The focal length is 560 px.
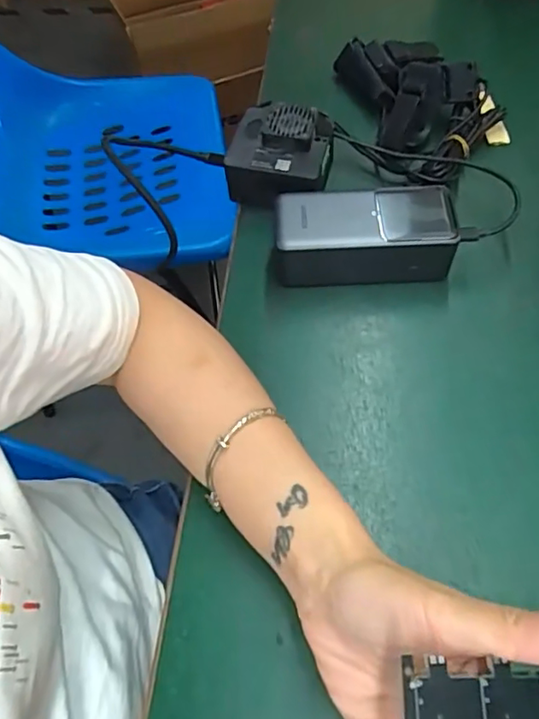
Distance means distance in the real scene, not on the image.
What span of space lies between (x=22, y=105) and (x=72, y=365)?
2.595 feet

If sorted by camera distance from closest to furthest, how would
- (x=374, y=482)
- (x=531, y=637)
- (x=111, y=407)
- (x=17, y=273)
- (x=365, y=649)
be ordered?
1. (x=531, y=637)
2. (x=365, y=649)
3. (x=17, y=273)
4. (x=374, y=482)
5. (x=111, y=407)

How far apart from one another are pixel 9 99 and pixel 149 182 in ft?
0.894

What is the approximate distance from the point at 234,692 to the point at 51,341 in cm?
20.5

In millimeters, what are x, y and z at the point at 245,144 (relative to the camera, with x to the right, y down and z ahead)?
(-19, -174, 432)

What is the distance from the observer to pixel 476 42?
2.025 ft

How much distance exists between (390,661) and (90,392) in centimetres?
104.8

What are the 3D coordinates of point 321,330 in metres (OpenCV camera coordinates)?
(0.038, -0.023, 0.405)

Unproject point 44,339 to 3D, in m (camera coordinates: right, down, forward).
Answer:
(-0.116, -0.012, 0.294)

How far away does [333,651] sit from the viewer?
0.264 metres

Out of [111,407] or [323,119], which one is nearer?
[323,119]

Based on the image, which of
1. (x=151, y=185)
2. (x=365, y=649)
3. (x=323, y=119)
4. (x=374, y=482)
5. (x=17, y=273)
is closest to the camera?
(x=365, y=649)

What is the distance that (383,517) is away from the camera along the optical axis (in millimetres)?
347

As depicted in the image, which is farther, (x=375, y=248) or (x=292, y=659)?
(x=375, y=248)

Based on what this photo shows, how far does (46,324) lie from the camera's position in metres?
0.291

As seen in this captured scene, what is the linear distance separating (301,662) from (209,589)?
0.062m

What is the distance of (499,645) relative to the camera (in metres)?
0.212

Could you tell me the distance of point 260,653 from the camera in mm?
321

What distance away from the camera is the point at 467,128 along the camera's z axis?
1.456 feet

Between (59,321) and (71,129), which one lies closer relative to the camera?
(59,321)

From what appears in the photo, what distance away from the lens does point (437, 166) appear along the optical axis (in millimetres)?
432

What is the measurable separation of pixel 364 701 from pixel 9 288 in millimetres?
245

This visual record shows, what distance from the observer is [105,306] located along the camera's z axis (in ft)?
1.081
